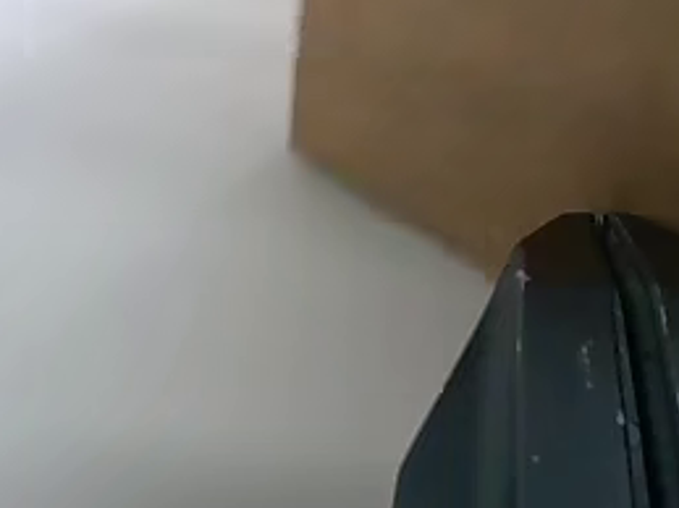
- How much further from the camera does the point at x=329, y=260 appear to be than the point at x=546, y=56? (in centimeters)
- ~2.3 centimetres
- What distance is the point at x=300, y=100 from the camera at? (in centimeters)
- ~12.1 centimetres
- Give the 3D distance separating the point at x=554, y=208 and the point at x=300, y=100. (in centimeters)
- ~3.5 centimetres
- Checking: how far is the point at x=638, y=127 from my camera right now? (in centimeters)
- ~8.8 centimetres
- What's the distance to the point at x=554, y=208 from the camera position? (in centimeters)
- ~10.1 centimetres
